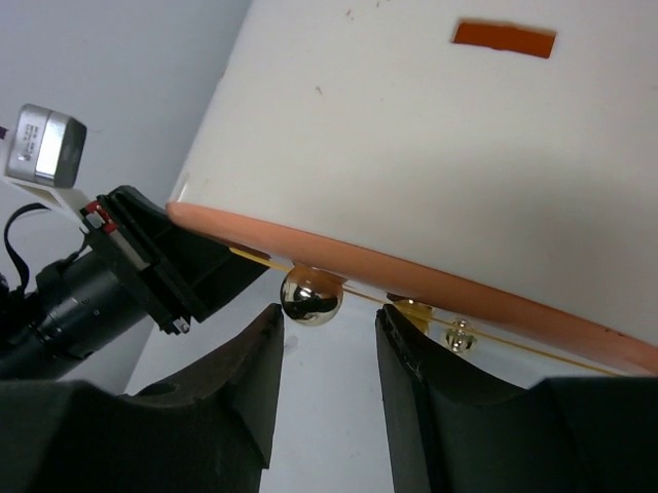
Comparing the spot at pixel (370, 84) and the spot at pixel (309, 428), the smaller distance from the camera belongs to the spot at pixel (370, 84).
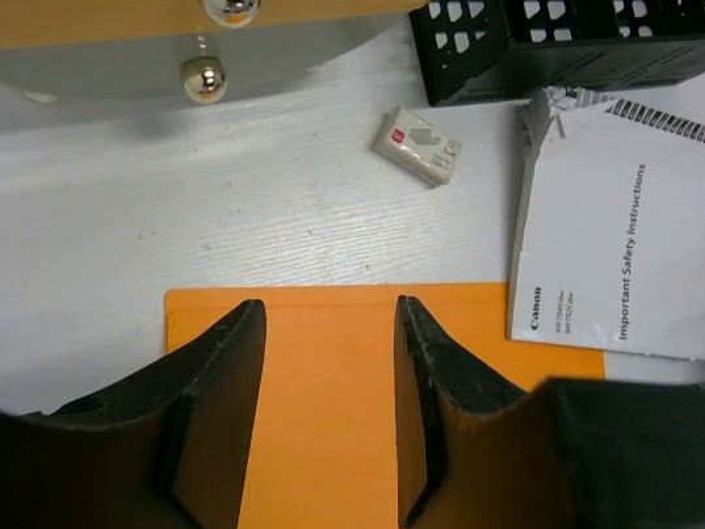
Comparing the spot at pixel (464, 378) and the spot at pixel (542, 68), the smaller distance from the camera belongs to the spot at pixel (464, 378).
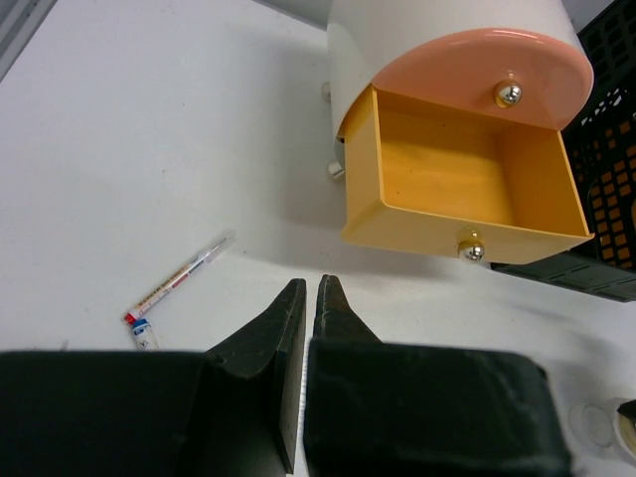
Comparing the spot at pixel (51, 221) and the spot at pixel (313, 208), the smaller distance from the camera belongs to the spot at pixel (51, 221).
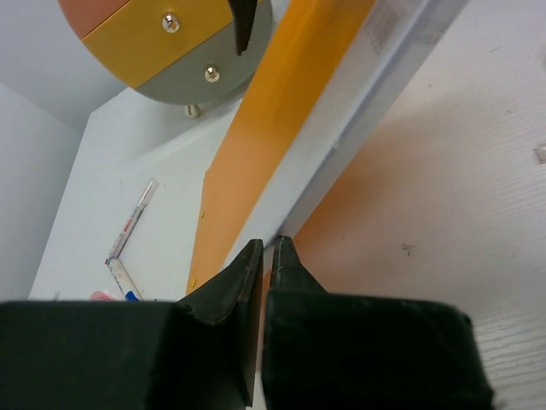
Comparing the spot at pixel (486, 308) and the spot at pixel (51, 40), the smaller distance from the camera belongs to the spot at pixel (486, 308).
